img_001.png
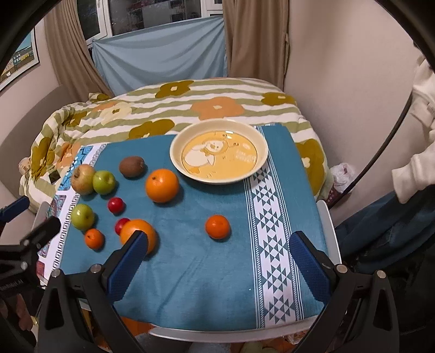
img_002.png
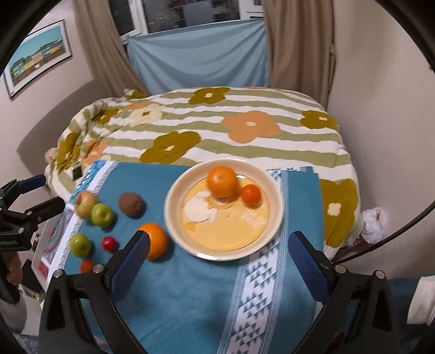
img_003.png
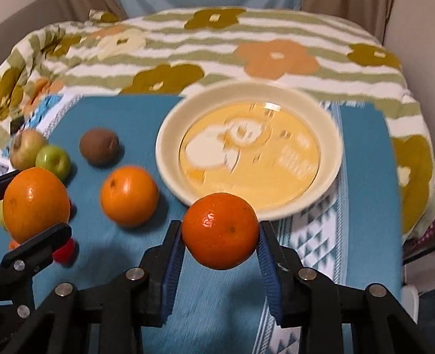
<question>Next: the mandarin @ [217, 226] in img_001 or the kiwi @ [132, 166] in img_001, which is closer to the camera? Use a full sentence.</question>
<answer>Between the mandarin @ [217, 226] in img_001 and the kiwi @ [132, 166] in img_001, the one more in the foreground is the mandarin.</answer>
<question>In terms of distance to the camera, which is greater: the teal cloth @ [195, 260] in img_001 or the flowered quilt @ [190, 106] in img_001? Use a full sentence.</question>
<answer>Comparing the teal cloth @ [195, 260] in img_001 with the flowered quilt @ [190, 106] in img_001, the object at greater depth is the flowered quilt.</answer>
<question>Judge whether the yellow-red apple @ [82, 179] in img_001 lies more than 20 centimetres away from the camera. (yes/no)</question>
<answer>yes</answer>
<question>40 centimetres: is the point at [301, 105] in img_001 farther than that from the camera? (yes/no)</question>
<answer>yes</answer>
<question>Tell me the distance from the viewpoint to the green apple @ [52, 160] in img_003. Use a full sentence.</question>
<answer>The green apple @ [52, 160] in img_003 sits 25.7 centimetres from the camera.</answer>
